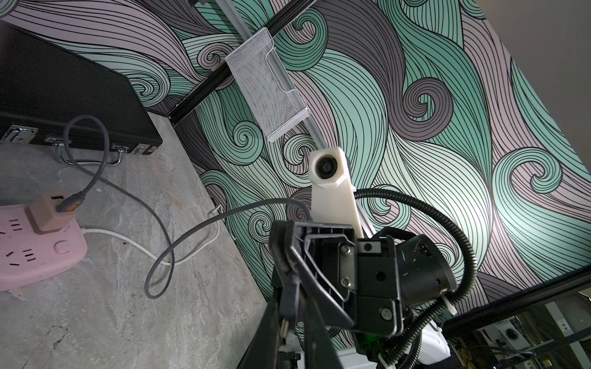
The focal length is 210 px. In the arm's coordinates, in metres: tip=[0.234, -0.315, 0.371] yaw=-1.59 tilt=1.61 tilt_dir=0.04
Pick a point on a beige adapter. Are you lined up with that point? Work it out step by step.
Beige adapter: at (48, 213)
Going straight down, the gripper lands: below the image
Offset right in the image ≈ -0.150 m
Offset up in the image ≈ 0.168 m
Image right, in the arm's axes = (cos(yaw), sin(yaw)) = (cos(-1.59), sin(-1.59)) = (-0.019, -1.000)
Image up, in the arm's axes = (-sin(yaw), cos(yaw)) = (1.000, -0.019)
Move = offset right × image right + offset up × image up = -0.150 × (-0.019, -1.000) + 0.168 × (1.000, -0.019) = (0.171, 0.147) m
New position = tip + move = (0.234, -0.315) + (0.171, 0.147) = (0.405, -0.168) m
Distance to move = √(0.171² + 0.147²) = 0.225 m
Lined up (within 0.02 m)? 0.225 ≥ 0.02, so no
